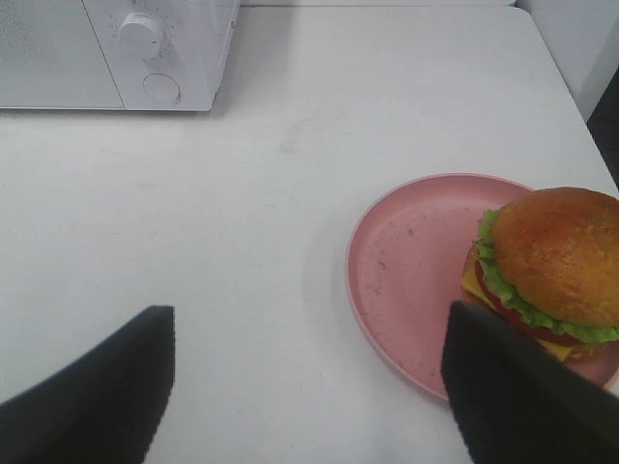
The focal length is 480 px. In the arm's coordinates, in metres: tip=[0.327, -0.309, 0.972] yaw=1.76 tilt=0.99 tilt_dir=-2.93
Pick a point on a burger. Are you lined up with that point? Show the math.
Burger: at (551, 265)
Going straight down, the gripper lands: below the image
Gap right in the image ≈ 0.152 m
Gap up in the image ≈ 0.106 m
Image right, in the arm's axes = (cos(yaw), sin(yaw)) = (cos(1.76), sin(1.76)) = (-0.188, 0.982)
Image up, in the arm's axes = (-sin(yaw), cos(yaw)) = (-0.982, -0.188)
Move = gap right · image right + gap up · image up = 0.152 · (-0.188, 0.982) + 0.106 · (-0.982, -0.188) = (-0.133, 0.129) m
Goal = tip + move = (0.327, -0.309) + (-0.133, 0.129) = (0.194, -0.180) m
Distance to move = √((-0.133)² + 0.129²) = 0.185 m
Lined up (within 0.02 m)? 0.185 ≥ 0.02, so no
